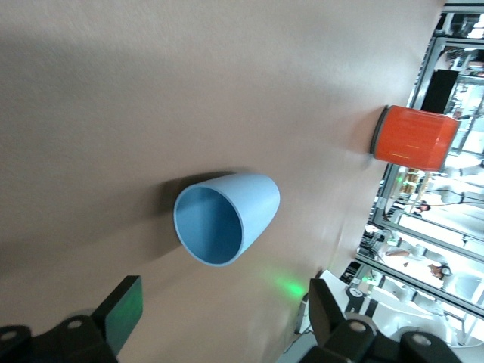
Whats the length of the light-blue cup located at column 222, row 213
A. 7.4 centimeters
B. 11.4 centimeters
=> B
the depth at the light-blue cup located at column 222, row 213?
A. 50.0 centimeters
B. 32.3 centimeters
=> B
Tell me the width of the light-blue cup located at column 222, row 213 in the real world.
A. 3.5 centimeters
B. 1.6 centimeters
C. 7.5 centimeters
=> C
